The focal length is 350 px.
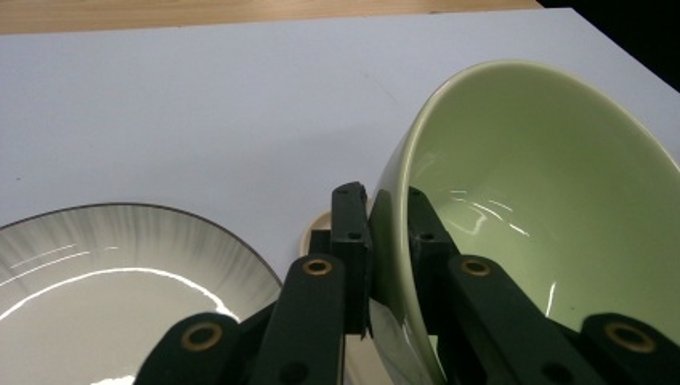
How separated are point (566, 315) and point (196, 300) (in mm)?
175

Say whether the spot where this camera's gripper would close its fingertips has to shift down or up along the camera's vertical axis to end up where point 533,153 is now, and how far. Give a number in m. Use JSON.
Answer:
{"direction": "up", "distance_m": 0.023}

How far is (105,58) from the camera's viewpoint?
0.898 feet

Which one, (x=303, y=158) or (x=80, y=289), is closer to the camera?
(x=80, y=289)

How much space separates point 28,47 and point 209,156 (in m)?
0.168

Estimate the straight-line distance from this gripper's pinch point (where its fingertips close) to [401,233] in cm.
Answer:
3.8

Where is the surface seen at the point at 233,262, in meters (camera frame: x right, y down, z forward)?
(-0.056, 0.036, 0.182)

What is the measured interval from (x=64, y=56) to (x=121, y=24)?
77 millimetres

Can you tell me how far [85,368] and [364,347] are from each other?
0.443 ft

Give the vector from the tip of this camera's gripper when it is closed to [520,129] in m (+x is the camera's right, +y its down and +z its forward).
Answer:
(0.056, -0.030, 0.012)

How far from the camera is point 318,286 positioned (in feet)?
0.216

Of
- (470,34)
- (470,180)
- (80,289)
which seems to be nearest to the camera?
(470,180)

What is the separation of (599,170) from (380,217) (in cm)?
10.0

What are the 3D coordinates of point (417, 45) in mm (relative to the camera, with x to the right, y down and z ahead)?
(87, -165, 388)

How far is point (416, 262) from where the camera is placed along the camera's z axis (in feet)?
0.248

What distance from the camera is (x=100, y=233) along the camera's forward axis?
17.6 centimetres

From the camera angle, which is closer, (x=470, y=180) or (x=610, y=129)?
(x=610, y=129)

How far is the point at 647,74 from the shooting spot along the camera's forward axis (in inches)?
18.90

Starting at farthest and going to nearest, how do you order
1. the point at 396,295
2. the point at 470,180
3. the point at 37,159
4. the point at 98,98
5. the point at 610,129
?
the point at 98,98 > the point at 37,159 > the point at 470,180 > the point at 610,129 > the point at 396,295

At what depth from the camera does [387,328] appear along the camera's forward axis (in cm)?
8.0

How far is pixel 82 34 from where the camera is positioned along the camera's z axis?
0.282 meters

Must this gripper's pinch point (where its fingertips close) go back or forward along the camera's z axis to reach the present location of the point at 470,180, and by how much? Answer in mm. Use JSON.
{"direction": "forward", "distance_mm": 33}

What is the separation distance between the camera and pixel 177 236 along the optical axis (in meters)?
0.184

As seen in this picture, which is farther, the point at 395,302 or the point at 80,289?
the point at 80,289

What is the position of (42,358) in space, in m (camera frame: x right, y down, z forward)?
(-0.135, 0.075, 0.156)

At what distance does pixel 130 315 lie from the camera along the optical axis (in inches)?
6.78

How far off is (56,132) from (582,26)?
669 millimetres
